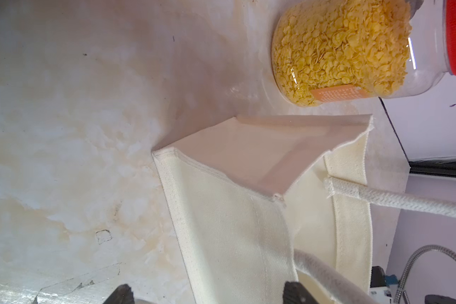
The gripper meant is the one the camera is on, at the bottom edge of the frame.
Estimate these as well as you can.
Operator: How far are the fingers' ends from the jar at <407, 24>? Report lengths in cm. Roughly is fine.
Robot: 29 cm
